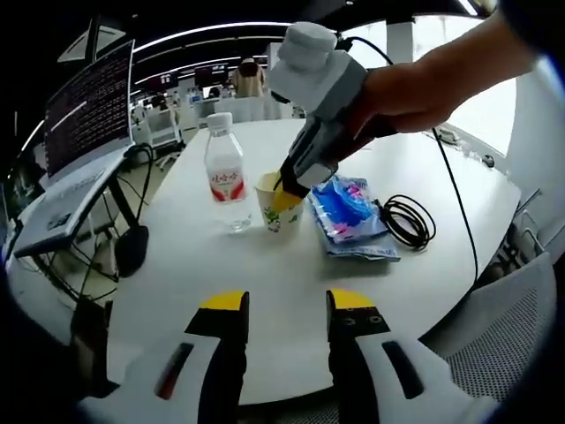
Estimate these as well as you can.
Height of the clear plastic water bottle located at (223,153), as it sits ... 0.17 m
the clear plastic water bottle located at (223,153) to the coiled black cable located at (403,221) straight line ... 0.32 m
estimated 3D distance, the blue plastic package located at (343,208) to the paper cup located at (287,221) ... 0.10 m
